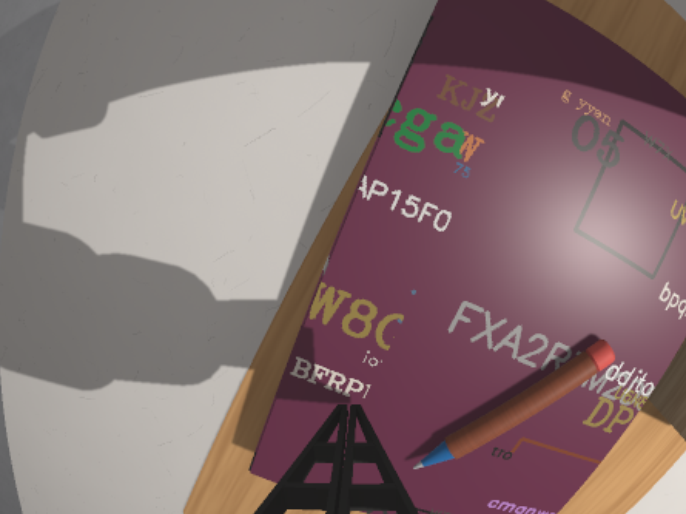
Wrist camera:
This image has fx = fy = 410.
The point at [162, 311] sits 0.164 m from the camera.
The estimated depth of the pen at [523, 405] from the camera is 0.128 m.
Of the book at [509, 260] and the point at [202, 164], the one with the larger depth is the point at [202, 164].
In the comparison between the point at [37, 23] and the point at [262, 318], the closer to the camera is the point at [262, 318].
